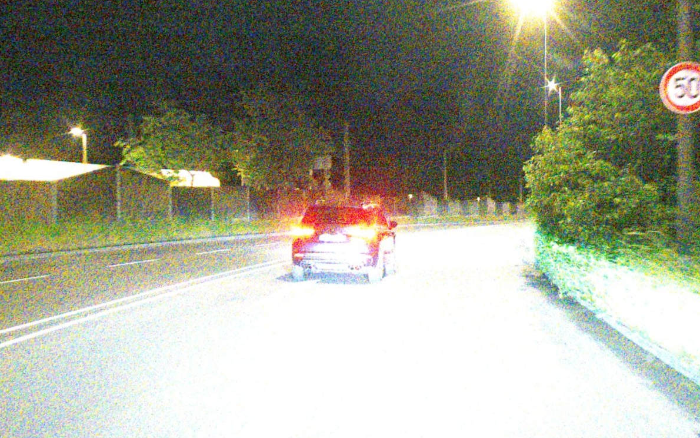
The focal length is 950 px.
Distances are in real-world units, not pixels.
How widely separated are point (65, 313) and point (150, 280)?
17.8 ft

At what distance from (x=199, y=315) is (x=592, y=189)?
6.79 m

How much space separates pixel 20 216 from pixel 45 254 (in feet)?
13.9

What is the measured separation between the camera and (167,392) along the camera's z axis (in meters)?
7.83

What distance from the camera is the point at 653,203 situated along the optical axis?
15.1 meters

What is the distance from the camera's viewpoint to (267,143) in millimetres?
52446

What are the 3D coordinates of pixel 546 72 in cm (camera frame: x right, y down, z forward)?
(911, -646, 4336)

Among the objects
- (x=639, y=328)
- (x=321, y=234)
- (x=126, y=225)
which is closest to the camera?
(x=639, y=328)

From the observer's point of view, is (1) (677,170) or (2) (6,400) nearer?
(2) (6,400)

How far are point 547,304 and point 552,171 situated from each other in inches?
130

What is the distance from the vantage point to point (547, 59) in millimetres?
43426

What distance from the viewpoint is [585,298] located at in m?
15.2

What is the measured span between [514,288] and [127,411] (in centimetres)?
1264

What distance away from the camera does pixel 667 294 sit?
8.57 m

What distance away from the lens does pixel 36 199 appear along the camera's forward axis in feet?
105

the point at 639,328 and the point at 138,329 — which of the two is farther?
the point at 138,329

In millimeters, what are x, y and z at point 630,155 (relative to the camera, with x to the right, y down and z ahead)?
(5418, -1177, 18039)

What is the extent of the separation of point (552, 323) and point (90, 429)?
304 inches

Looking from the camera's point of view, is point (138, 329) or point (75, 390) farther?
point (138, 329)

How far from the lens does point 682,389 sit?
26.5 ft

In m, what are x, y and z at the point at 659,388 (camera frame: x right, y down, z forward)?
(2.73, 1.43, 8.24)

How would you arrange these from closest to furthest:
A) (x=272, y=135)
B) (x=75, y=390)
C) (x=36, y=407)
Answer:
1. (x=36, y=407)
2. (x=75, y=390)
3. (x=272, y=135)

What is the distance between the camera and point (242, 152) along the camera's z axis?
50.1 metres
